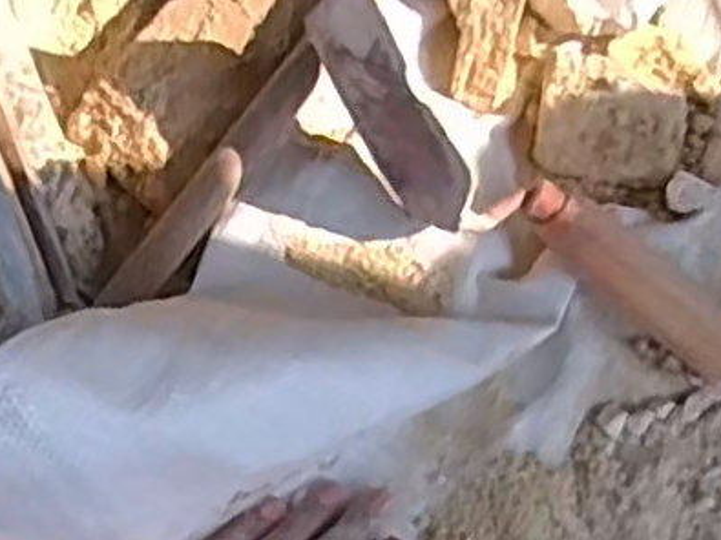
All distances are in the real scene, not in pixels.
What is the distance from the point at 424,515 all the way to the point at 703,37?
29.2 centimetres

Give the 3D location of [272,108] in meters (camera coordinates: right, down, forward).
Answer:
(-0.042, -0.077, 0.577)

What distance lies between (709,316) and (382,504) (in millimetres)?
176

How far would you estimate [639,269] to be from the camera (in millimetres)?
556

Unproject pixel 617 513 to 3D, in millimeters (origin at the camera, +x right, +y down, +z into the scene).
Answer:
(123, 117, 570)

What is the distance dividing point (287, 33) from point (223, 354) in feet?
0.683

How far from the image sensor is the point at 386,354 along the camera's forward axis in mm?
508

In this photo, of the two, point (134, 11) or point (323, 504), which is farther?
point (134, 11)

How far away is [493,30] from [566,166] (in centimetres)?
7.7

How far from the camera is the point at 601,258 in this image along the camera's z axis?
1.815 ft

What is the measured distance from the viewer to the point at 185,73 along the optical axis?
23.52 inches

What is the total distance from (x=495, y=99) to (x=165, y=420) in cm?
27.6

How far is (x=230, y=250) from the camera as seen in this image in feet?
1.886

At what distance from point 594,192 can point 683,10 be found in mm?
117

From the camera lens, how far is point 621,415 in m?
0.581

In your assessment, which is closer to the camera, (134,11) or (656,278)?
(656,278)

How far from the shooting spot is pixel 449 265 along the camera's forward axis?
22.43 inches

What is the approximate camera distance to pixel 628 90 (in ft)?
1.970

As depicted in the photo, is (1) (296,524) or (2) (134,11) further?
(2) (134,11)

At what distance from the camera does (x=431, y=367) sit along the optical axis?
1.700ft

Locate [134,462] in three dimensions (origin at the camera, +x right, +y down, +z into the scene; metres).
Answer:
(-0.083, 0.071, 0.432)
